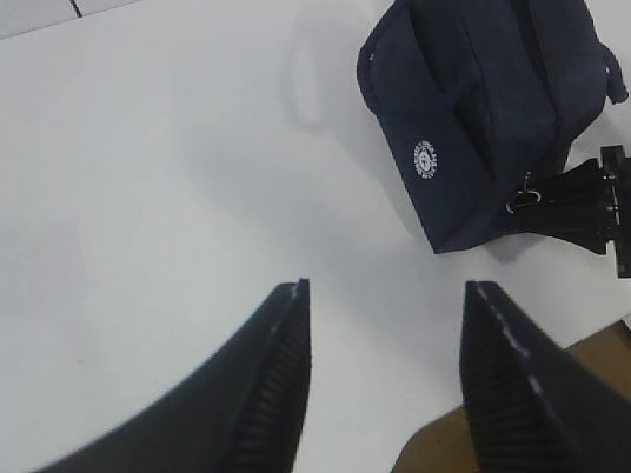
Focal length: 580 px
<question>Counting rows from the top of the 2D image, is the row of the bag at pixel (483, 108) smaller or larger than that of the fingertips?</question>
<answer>smaller</answer>
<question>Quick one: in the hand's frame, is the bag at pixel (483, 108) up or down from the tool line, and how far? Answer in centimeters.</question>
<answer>down: 3.9 cm</answer>
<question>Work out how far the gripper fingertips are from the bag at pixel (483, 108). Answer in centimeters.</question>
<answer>roughly 33.4 cm</answer>
